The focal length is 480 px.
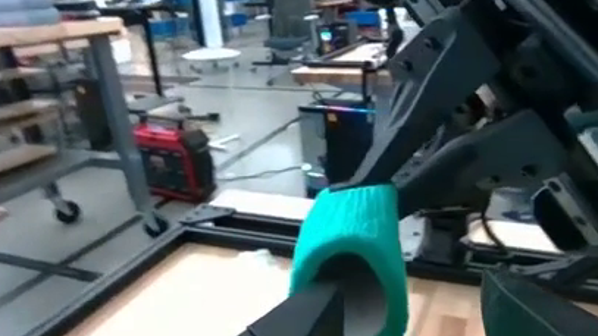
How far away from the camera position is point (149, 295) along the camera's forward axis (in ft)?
1.928

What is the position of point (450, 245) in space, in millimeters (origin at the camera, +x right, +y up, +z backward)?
(183, -94, -553)

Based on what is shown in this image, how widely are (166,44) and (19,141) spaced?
296.6cm

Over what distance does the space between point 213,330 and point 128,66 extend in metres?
4.811

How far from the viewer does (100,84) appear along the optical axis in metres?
2.224

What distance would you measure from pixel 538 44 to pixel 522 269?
43.9 cm

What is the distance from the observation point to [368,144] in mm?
2328

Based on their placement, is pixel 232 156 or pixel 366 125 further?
pixel 232 156

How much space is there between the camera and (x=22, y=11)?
5.886ft

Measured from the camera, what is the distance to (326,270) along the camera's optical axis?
0.401 feet

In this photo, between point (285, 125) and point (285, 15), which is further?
point (285, 15)

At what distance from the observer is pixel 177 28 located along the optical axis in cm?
494.5

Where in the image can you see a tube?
(354, 258)

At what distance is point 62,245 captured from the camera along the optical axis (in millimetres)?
2438

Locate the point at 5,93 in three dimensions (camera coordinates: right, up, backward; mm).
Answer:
(-1288, 323, -2346)

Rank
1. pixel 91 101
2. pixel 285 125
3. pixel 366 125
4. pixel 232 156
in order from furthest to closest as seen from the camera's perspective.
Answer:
pixel 285 125
pixel 232 156
pixel 91 101
pixel 366 125

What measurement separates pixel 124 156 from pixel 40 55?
0.676 meters

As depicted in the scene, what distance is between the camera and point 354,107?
92.48 inches
